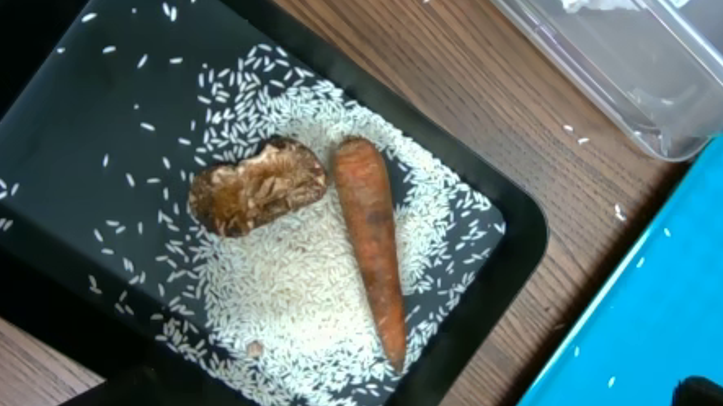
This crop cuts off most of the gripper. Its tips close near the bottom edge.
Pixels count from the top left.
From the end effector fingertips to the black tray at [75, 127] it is 25.4 centimetres.
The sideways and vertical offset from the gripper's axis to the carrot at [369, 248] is 2.5 centimetres to the left and 6.3 centimetres down.
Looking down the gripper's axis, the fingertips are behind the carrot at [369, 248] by 16.1 centimetres.
